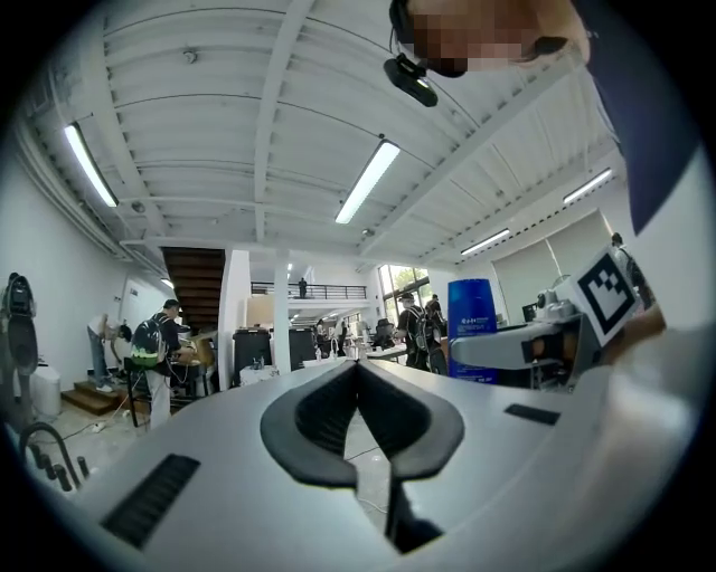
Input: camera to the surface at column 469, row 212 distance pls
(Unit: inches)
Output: 98.4in.
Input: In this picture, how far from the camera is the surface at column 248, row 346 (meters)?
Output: 2.136m.
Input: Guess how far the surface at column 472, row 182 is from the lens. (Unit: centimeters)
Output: 184.3cm.
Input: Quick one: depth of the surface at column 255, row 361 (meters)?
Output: 1.839m.
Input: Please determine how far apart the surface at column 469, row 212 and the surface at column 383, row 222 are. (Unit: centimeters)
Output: 157.7cm.
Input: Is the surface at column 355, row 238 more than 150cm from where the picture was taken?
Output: Yes.
